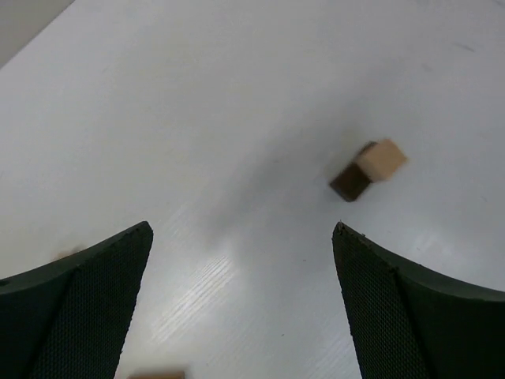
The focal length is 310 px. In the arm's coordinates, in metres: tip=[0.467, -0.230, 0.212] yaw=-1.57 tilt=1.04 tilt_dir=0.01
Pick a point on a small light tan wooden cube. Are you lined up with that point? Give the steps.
Small light tan wooden cube: at (379, 162)
Spot straight below the gripper: (253, 235)
Error right in the image ≈ 0.119 m
Error up in the image ≈ 0.066 m
Image right, in the arm's axes = (cos(yaw), sin(yaw)) = (cos(-1.57), sin(-1.57)) = (0.001, -1.000)
Image up, in the arm's axes = (-sin(yaw), cos(yaw)) = (1.000, 0.001)
Move = error right × image right + error up × image up = 0.119 × (0.001, -1.000) + 0.066 × (1.000, 0.001) = (0.066, -0.119) m
Target = tip + move = (0.467, -0.230) + (0.066, -0.119) = (0.533, -0.349) m
Distance to move = √(0.066² + (-0.119)²) = 0.136 m
Lined up (within 0.02 m)? 0.136 ≥ 0.02, so no
